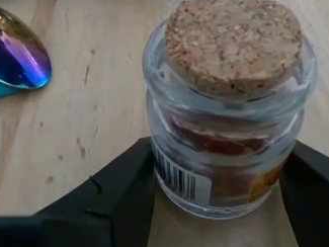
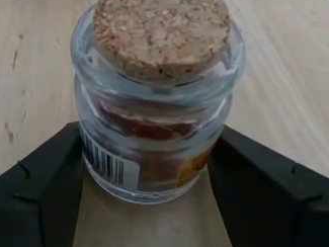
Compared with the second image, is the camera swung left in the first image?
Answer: Yes
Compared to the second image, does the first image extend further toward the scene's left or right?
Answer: Left
